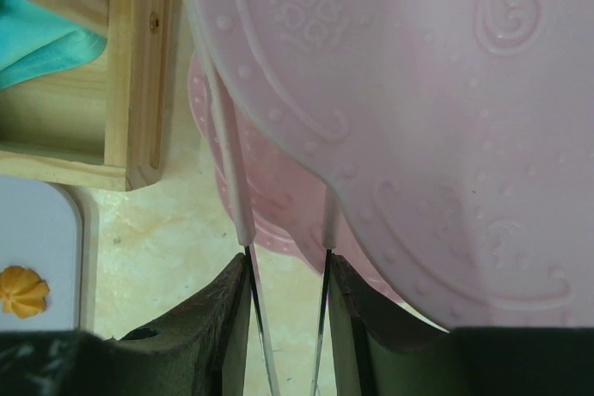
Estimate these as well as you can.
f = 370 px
From fingertips to the teal cloth @ column 8, row 43, what's the distance (millimetres)? No need to be exact. About 251 mm.
